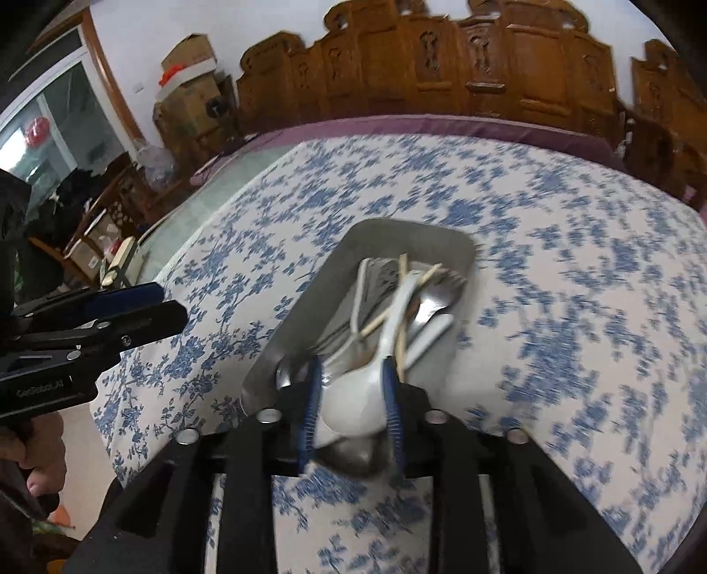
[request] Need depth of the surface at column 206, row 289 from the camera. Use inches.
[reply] 13.9 inches.
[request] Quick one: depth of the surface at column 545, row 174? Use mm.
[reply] 329 millimeters.
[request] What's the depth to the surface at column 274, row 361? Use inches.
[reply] 8.0 inches.
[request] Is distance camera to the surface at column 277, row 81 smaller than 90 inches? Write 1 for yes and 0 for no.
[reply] 1
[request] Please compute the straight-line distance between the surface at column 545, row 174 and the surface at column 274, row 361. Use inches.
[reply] 18.6 inches.
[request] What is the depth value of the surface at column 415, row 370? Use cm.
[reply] 20.9 centimeters.
